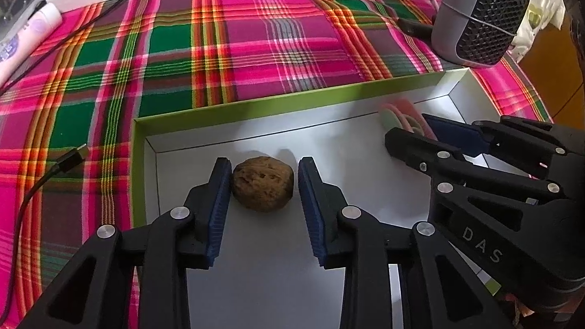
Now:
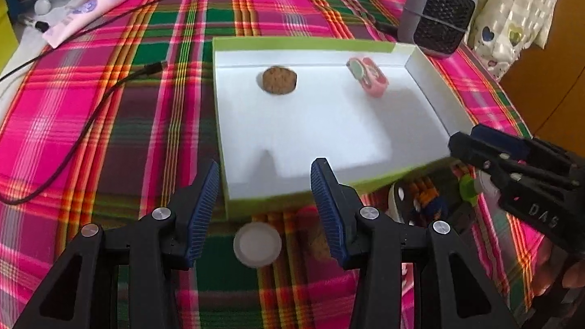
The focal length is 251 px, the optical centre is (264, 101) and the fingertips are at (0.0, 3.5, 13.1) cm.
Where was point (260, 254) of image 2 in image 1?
out of view
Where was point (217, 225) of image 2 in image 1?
out of view
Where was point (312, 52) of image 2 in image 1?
[317, 110]
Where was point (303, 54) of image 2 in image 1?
[303, 116]
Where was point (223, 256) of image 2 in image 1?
out of view
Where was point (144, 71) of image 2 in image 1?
[59, 168]
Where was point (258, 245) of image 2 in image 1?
out of view
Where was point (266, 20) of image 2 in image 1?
[241, 37]
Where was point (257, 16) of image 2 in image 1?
[226, 31]
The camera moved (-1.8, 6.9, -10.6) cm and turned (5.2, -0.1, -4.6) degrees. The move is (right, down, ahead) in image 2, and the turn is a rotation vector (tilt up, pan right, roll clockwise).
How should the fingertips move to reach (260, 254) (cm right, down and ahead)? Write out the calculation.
In image 1: out of view, so can't triangulate
Depth by eye ≈ 12.1 cm
Right of the camera ≈ -0.2 cm
Down from the camera ≈ 8.5 cm
Offset = (right, down, depth) − fingertips = (-0.2, 8.5, 12.1) − (0.0, 3.5, 13.1) = (-0.2, 5.0, -1.0) cm
Between the fingers? no
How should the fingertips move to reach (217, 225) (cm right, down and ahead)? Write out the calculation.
In image 1: out of view, so can't triangulate
Depth by eye ≈ 14.4 cm
Right of the camera ≈ -3.0 cm
Down from the camera ≈ 7.9 cm
Offset = (right, down, depth) − fingertips = (-3.0, 7.9, 14.4) − (0.0, 3.5, 13.1) = (-3.0, 4.4, 1.3) cm
Between the fingers? no
